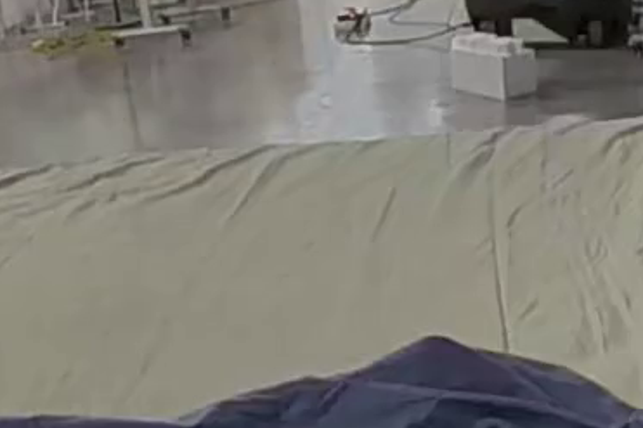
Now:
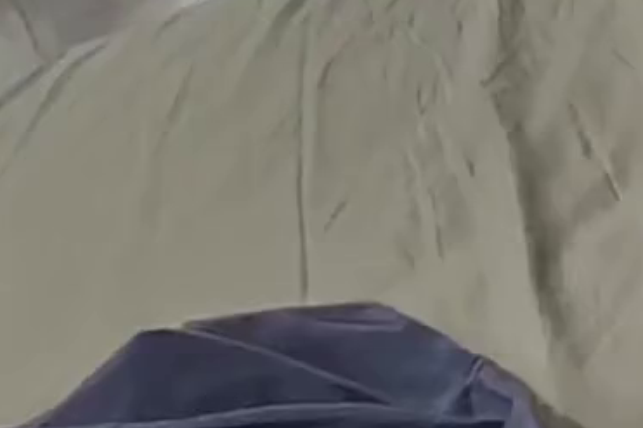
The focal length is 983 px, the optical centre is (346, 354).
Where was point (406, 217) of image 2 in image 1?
[580, 323]
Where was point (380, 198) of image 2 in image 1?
[560, 308]
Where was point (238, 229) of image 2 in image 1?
[450, 306]
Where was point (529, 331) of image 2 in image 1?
out of view
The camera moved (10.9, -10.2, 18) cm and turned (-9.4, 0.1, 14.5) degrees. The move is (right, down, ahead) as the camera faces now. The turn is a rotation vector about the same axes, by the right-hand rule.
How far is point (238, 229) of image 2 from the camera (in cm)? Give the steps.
Match in image 1: (450, 306)
Lens distortion: small
Without the rotation = (450, 306) rotated by (9.4, -0.1, -14.5) degrees = (414, 118)
Parallax in x = 414 - 238 = 176 px
Pixels from centre = 414 - 346 = 68 px
Depth = (focal length · move right - pixels from centre · move ahead) / parallax = (983 · 10.9 - 68 · 18) / 176 = (10714.7 - 1224) / 176 = 9490.7 / 176 = 53.9 cm
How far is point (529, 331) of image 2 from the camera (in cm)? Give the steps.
Match in image 1: out of view, so can't triangulate
Depth by eye ≈ 38.5 cm
